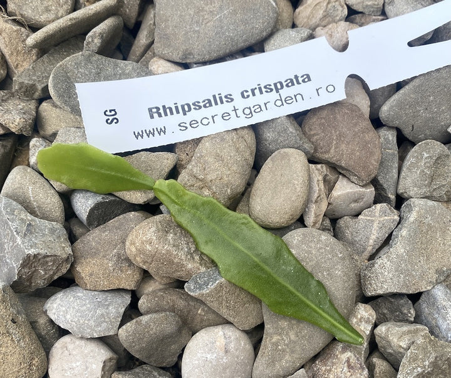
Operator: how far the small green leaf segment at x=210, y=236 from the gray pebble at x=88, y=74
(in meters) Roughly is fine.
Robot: 0.07
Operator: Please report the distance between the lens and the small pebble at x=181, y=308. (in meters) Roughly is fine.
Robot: 0.17
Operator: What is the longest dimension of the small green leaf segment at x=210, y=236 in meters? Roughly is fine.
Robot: 0.10
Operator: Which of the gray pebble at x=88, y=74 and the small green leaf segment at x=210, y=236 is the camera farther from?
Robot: gray pebble
